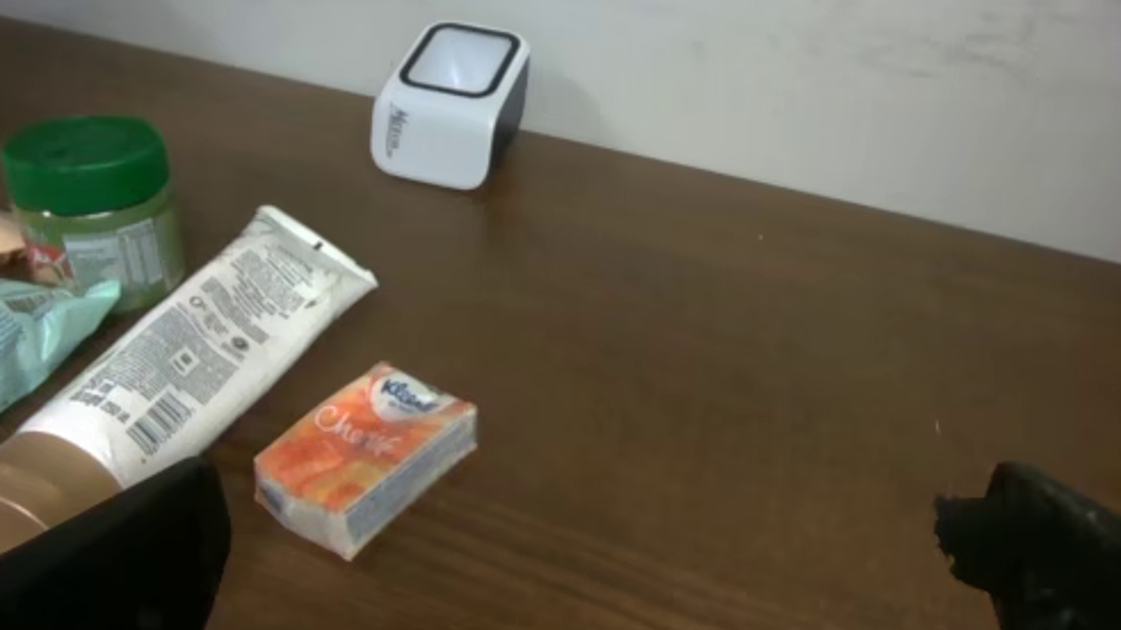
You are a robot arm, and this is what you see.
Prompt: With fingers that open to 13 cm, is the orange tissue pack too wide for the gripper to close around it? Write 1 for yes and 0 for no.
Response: 0

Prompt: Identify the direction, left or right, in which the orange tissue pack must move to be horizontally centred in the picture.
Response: right

